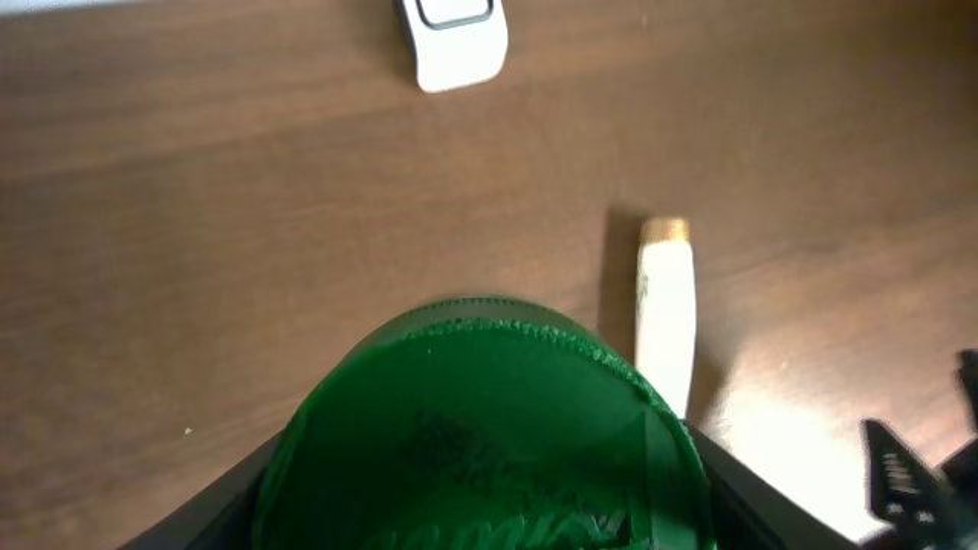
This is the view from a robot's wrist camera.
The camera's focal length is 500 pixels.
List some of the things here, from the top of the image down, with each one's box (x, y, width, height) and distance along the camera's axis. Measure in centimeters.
1. white plastic device: [396, 0, 113, 93], 44.9 cm
2. white marker: [636, 218, 61, 201], 47.3 cm

